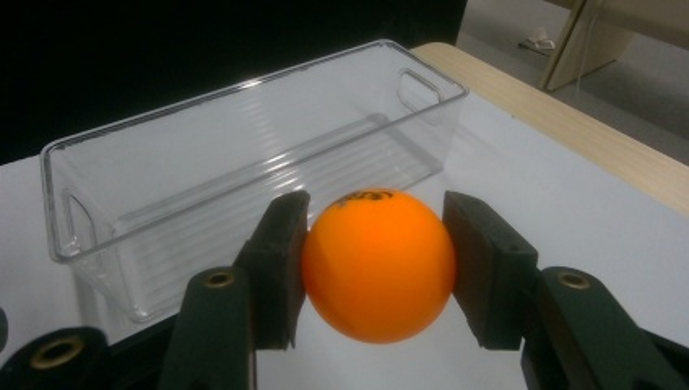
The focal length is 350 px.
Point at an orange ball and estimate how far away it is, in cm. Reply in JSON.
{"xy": [379, 252], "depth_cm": 7.3}
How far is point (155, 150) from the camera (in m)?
0.244
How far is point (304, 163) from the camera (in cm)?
20.0
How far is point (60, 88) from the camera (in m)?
0.853
